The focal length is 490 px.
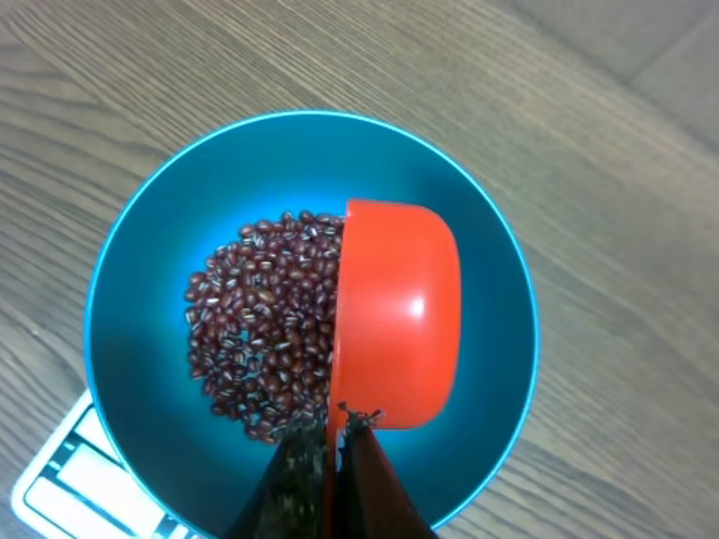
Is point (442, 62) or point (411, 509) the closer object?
point (411, 509)

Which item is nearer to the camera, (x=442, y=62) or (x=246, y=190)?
(x=246, y=190)

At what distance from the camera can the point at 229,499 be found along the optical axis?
178 millimetres

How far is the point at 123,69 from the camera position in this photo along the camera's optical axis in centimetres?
29.4

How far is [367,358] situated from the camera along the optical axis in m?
0.11

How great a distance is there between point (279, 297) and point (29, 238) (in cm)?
15.2

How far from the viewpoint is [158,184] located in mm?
180

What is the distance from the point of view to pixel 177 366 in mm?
208

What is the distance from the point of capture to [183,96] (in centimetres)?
29.7

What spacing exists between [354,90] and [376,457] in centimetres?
28.5

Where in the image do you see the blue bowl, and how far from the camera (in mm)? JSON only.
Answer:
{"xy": [137, 270], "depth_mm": 187}

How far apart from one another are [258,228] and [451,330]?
14.2cm

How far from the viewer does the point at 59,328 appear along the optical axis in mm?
252

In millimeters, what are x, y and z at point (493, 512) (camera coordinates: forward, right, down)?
(271, 74, 135)

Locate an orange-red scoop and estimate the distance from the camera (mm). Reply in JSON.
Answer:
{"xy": [394, 313], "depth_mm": 113}

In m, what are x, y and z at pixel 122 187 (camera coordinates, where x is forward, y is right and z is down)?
(0.276, -0.138, -0.047)

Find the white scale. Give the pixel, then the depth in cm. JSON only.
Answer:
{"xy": [69, 478], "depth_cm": 22.1}

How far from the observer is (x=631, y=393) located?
0.999 ft

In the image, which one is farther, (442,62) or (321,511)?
(442,62)

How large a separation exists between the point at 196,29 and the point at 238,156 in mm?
164
